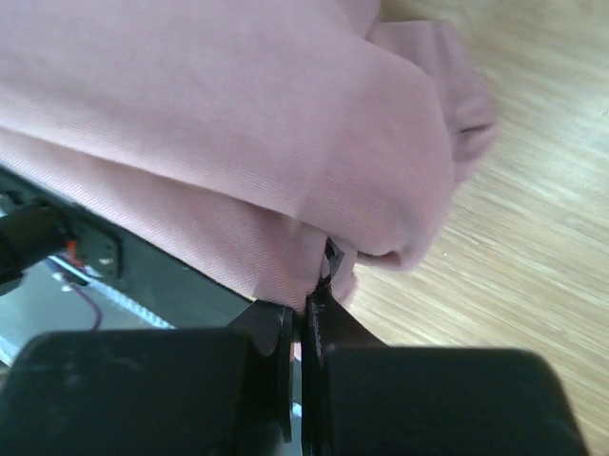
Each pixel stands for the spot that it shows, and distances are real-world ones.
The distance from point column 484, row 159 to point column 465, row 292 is 3.9 inches.
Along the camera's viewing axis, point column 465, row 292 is 10.6 inches out.
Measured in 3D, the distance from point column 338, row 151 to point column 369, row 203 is 0.7 inches.
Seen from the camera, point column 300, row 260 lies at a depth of 4.1 inches.
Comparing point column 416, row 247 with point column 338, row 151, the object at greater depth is point column 416, row 247.
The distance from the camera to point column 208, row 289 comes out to 15.3 inches.
